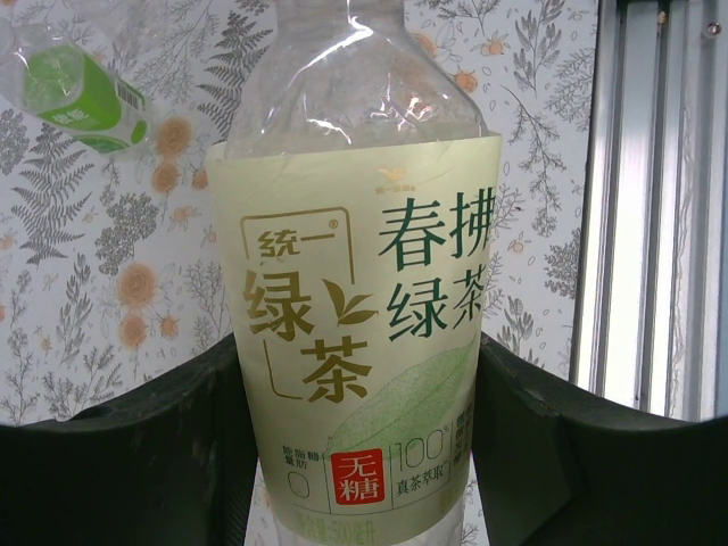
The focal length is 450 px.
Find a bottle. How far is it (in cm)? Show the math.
Location: (51, 80)
Opposite edges: (50, 123), (87, 55)
Span in the image = √((87 − 50)² + (123 − 55)²) = 77 px
Physical span ≈ 6.1 cm
Distance from the camera = focal length × physical span ÷ span in the image = 450 × 6.1 ÷ 77 = 35.6 cm
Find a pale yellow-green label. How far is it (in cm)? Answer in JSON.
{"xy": [355, 256], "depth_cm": 8.4}
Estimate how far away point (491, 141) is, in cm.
8.8
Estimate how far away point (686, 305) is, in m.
0.313
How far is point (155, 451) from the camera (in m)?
0.070
